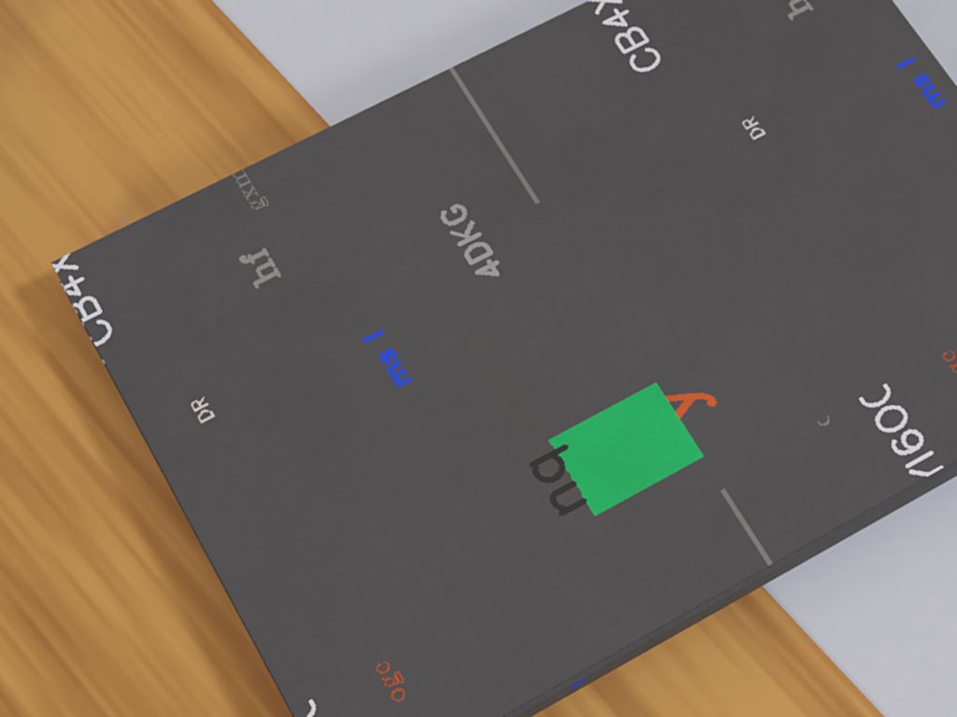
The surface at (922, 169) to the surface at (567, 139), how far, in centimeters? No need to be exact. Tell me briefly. Roughly 7 cm.
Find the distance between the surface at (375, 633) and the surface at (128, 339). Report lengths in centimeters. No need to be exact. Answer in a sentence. My estimate is 7 cm.
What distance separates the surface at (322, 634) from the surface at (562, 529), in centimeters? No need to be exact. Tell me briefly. About 5 cm.
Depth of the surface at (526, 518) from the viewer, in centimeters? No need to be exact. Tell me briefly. Estimated at 36 cm.
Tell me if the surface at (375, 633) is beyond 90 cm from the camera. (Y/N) N
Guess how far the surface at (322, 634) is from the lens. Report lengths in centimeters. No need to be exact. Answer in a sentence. The surface at (322, 634) sits about 35 cm away.
